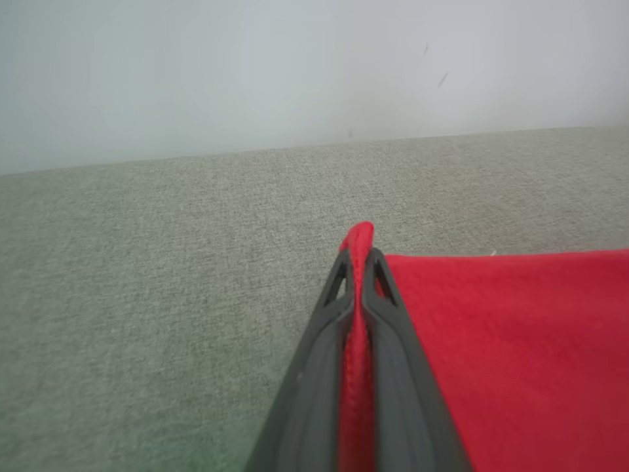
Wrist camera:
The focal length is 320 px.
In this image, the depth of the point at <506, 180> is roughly 8.3 inches.
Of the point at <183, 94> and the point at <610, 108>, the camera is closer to the point at <183, 94>.
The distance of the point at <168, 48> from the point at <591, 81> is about 20.4 inches.
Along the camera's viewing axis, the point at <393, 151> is 9.6 inches out.
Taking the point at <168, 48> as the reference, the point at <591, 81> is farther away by 4.1 inches.
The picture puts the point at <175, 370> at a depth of 4.4 inches.
